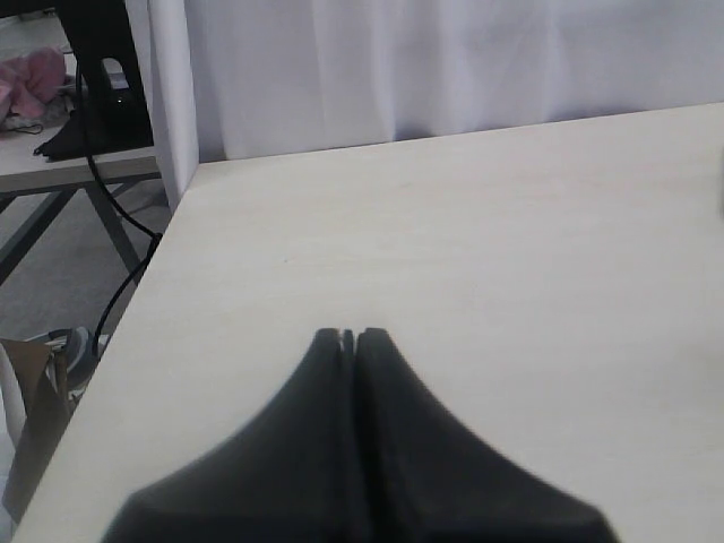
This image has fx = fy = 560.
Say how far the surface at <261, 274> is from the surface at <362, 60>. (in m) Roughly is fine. Straight line: 0.28 metres.
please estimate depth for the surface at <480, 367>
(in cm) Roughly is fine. The camera is 35 centimetres from the surface at <480, 367>.
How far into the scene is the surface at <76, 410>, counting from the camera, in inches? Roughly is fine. Roughly 15 inches.
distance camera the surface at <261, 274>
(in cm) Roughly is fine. Close to 48 centimetres.
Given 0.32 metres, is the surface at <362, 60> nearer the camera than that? no
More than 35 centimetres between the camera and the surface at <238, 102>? yes
